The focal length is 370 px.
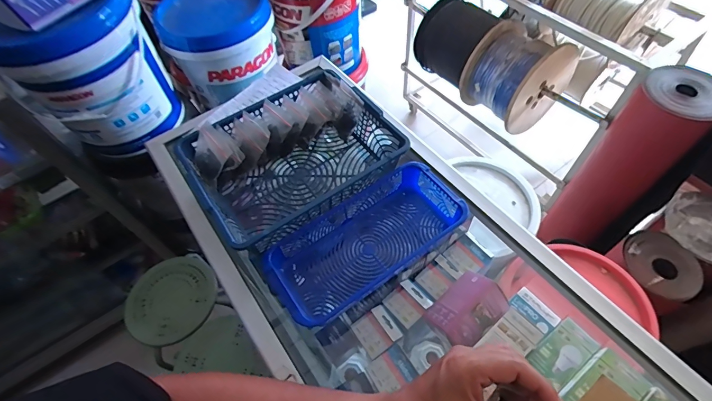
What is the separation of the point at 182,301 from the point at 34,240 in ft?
1.730

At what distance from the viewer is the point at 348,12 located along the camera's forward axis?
3.568ft

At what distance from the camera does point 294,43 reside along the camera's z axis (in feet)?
3.756

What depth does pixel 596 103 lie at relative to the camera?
6.269 ft

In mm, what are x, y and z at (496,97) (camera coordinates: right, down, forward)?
(508, -374, 1328)

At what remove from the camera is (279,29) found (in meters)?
1.100

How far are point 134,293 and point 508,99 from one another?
1.425m

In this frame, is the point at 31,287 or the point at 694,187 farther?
the point at 31,287

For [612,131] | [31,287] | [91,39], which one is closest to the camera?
[91,39]

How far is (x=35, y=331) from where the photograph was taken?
141.8 centimetres

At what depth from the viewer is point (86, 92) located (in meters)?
0.740

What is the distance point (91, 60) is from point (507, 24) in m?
1.265

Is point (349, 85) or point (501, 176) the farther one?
point (501, 176)

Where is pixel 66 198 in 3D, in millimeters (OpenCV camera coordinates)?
(-1041, -7, 1322)

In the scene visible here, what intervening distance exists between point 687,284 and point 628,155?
411 mm

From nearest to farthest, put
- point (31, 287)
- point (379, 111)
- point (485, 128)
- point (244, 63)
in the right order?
point (379, 111), point (244, 63), point (31, 287), point (485, 128)

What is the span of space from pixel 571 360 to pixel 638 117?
2.927 ft

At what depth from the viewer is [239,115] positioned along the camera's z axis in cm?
57.6

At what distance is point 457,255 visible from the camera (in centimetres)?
64.2

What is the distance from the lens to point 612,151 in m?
1.198

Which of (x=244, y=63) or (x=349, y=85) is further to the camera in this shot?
(x=244, y=63)

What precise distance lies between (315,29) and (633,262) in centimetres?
114.6

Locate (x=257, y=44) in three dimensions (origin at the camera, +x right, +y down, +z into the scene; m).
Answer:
(-0.258, -0.407, 0.961)
